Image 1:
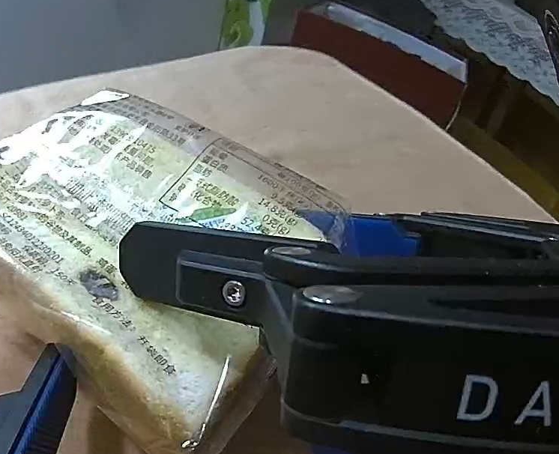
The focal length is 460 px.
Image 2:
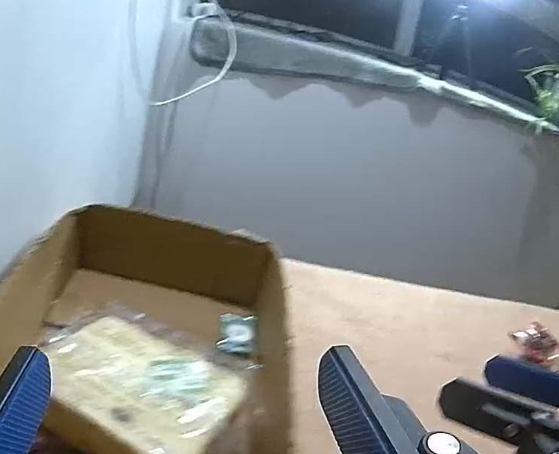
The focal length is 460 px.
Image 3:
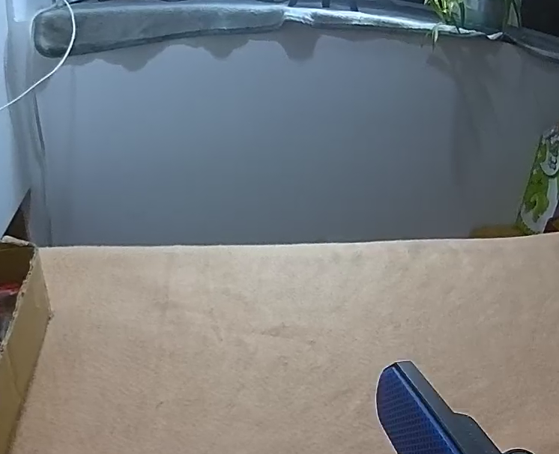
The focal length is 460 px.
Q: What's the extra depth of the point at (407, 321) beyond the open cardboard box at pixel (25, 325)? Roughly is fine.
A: 11 cm
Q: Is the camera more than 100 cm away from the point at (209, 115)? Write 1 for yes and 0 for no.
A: 0
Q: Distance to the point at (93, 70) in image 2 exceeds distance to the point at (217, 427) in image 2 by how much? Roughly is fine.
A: 18 cm
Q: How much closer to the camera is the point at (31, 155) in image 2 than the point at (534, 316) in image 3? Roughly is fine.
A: 13 cm
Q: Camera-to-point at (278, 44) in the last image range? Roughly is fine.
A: 75 cm
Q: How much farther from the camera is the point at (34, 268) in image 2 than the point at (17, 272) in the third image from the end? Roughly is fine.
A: 17 cm
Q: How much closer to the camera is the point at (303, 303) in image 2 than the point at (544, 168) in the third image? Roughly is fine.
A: 56 cm
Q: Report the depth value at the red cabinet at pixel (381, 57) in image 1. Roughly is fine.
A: 75 cm
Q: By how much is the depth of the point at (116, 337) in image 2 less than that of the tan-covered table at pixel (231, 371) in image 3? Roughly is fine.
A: 8 cm
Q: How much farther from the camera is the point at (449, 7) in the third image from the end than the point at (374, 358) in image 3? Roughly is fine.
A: 70 cm
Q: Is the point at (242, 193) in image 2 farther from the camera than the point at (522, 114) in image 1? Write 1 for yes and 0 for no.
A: 0
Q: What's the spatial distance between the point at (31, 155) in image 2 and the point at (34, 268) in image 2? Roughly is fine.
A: 8 cm
